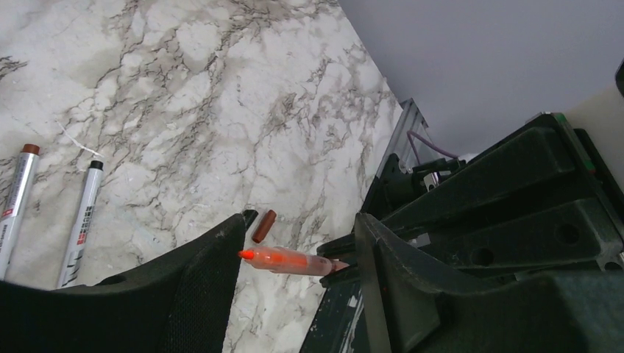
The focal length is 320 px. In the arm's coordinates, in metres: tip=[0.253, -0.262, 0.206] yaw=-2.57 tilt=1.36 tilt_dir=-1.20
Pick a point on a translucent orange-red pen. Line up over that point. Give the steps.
Translucent orange-red pen: at (280, 260)
Spot straight below the gripper: (147, 264)
Error right in the image ≈ -0.018 m (as if seen from straight overhead; perspective puts the point's pixel right of the landing spot)
Error up in the image ≈ -0.022 m
Image right, in the arm's axes = (cos(yaw), sin(yaw)) = (cos(-2.57), sin(-2.57)) = (-0.841, -0.541)
Image up, in the arm's axes = (-sin(yaw), cos(yaw)) = (0.541, -0.841)
Move = error right × image right + error up × image up = -0.018 × (-0.841, -0.541) + (-0.022) × (0.541, -0.841) = (0.003, 0.028) m
New position = tip + move = (0.253, -0.262) + (0.003, 0.028) = (0.256, -0.234) m
Distance to move = √(0.003² + 0.028²) = 0.028 m
Already lined up (within 0.02 m)? 0.028 ≥ 0.02, so no
